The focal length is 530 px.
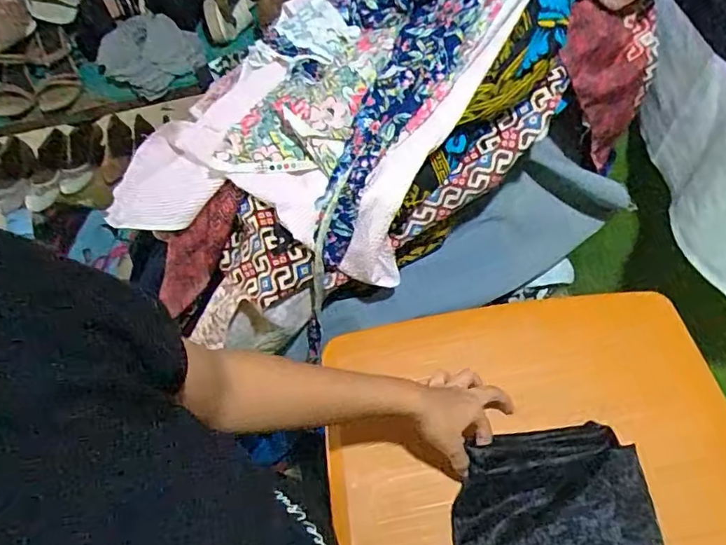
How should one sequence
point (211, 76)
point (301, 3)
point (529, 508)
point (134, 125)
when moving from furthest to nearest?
point (134, 125) > point (211, 76) > point (301, 3) > point (529, 508)

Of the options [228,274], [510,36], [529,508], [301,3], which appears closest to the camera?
[529,508]

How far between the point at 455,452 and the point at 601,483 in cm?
16.1

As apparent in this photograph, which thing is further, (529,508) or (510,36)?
(510,36)

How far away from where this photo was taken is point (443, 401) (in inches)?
21.33

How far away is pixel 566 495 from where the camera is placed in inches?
21.84

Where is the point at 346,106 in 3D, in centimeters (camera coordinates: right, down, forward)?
(-2.0, -21.0, 67.4)

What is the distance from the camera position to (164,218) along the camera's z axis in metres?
0.76

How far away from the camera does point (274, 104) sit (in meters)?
0.70

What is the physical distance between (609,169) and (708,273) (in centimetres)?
24.3

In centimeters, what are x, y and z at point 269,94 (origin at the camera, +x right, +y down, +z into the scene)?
(-13.2, -25.0, 75.0)

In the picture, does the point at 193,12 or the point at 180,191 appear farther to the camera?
the point at 193,12

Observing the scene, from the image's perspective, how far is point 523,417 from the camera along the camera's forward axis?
0.65 m

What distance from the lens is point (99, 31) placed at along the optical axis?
1.20m

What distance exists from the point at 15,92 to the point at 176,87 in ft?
1.10

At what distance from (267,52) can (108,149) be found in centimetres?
102.9

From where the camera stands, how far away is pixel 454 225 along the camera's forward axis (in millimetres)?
806

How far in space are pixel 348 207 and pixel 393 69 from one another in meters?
0.18

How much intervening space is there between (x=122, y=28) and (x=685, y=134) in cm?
113.3

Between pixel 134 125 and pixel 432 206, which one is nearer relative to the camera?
pixel 432 206

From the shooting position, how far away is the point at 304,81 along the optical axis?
716mm

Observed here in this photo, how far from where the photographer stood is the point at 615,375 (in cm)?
65.6

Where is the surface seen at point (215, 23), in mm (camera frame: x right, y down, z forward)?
(-325, -548, 1171)
